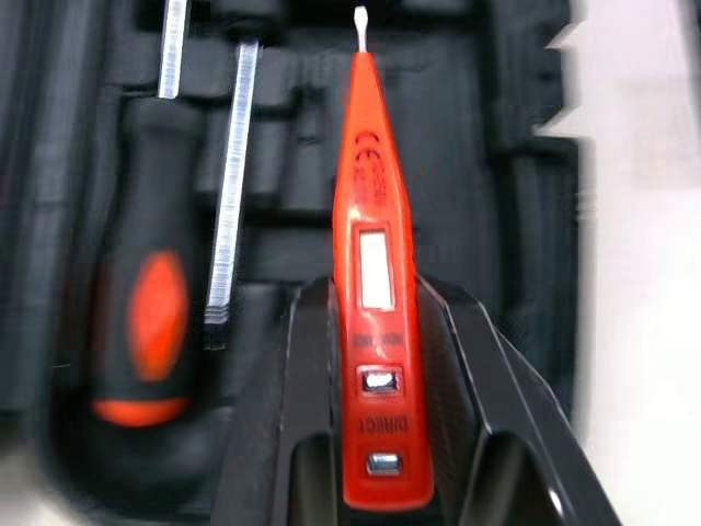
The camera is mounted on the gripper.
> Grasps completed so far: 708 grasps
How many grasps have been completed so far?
708 grasps
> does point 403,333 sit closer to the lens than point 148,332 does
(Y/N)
Y
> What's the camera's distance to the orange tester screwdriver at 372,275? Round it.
Depth: 9 cm.
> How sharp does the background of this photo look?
The background looks blurry and out of focus.
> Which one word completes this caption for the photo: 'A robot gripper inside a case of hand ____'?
Tools
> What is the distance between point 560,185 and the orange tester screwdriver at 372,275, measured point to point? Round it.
That's roughly 8 cm.
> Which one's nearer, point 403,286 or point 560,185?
Point 403,286, by the look of it.
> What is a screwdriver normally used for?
It is used to tighten or loosen screws.
